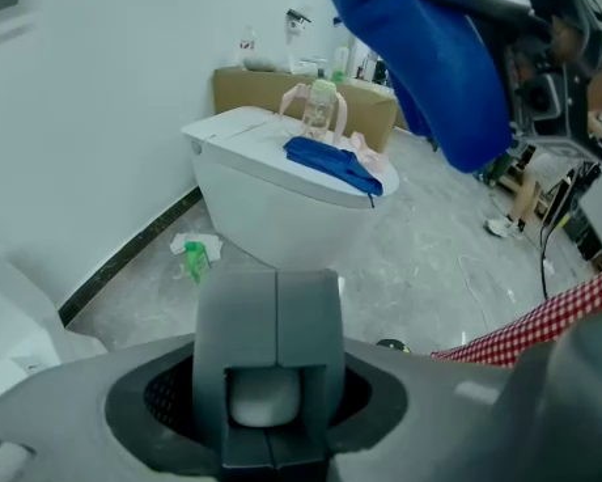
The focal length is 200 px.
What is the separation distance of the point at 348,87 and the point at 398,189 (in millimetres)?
1004

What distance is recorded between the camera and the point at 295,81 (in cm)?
66.3

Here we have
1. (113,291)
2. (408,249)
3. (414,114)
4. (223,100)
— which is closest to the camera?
(414,114)

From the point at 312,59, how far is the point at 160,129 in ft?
3.890

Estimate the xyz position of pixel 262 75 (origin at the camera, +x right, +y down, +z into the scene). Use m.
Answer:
(-0.130, -0.697, 0.670)

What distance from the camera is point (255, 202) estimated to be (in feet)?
1.980

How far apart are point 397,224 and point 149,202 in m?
1.337

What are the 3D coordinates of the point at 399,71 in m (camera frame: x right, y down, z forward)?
(0.069, -0.106, 0.100)

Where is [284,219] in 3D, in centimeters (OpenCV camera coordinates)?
(-4.9, -6.6, 60.1)

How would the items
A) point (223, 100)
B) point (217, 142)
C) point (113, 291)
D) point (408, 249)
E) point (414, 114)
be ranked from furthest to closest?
point (408, 249)
point (223, 100)
point (113, 291)
point (217, 142)
point (414, 114)

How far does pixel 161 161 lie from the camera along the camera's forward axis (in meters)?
0.683

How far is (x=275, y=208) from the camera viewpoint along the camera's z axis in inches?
23.02

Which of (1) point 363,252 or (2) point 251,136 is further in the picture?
(1) point 363,252

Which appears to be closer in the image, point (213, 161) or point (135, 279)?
point (213, 161)

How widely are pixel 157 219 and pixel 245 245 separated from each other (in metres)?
0.458

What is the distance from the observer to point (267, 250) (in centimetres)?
77.5

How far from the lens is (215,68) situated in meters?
0.696

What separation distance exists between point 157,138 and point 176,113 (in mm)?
140

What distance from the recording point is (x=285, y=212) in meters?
0.577

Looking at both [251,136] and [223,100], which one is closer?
[251,136]

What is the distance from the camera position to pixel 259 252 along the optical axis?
0.812 m

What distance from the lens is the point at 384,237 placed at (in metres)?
1.086

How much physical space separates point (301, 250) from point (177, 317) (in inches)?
21.11
